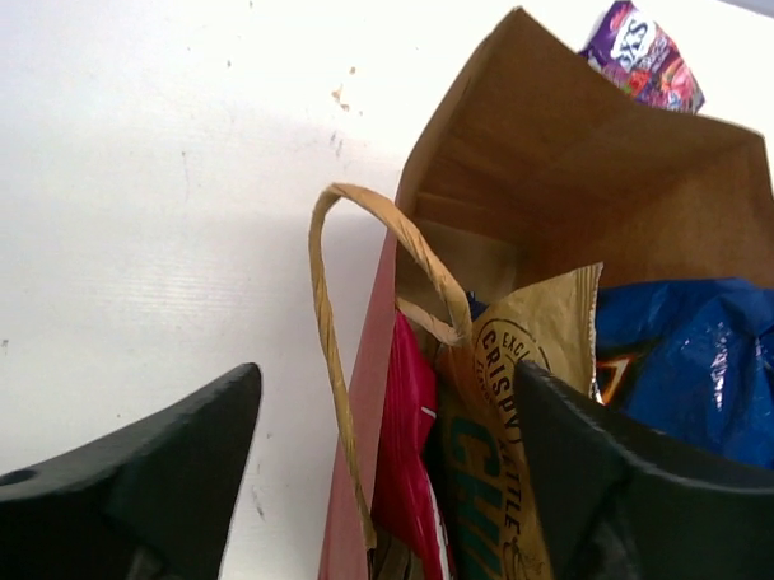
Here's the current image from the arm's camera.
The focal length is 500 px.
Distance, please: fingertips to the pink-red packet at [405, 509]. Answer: Close to 3.3in.
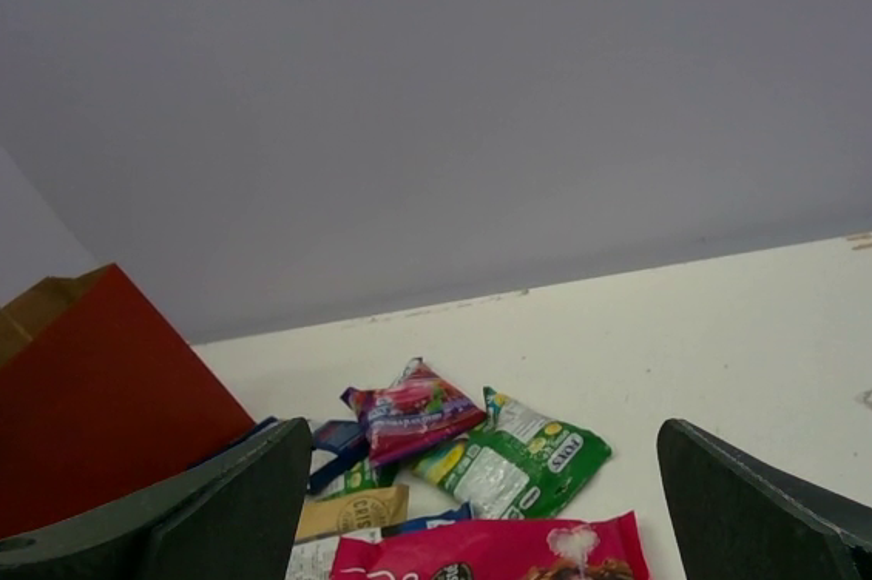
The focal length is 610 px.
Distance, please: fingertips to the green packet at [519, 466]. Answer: Close to 15.9in.
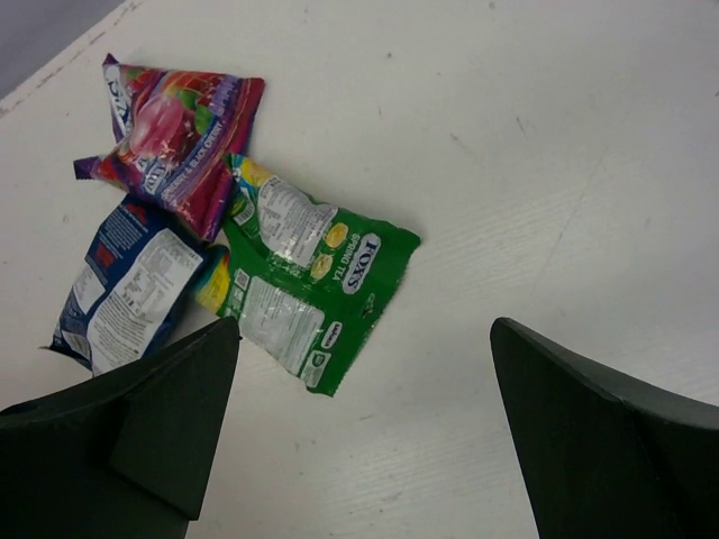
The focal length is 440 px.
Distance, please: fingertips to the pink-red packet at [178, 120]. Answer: Close to 10.4in.
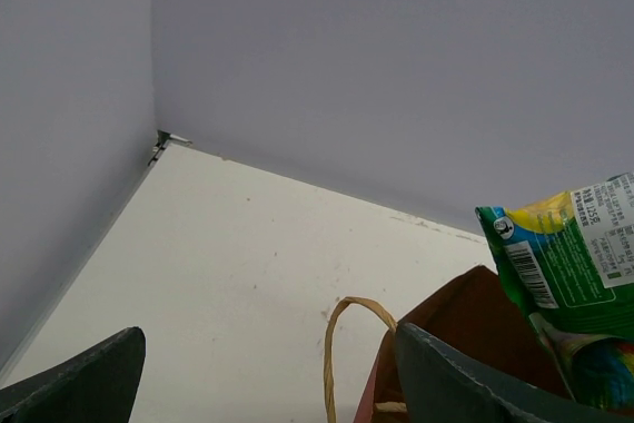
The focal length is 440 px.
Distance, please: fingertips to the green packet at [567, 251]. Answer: Close to 5.9in.
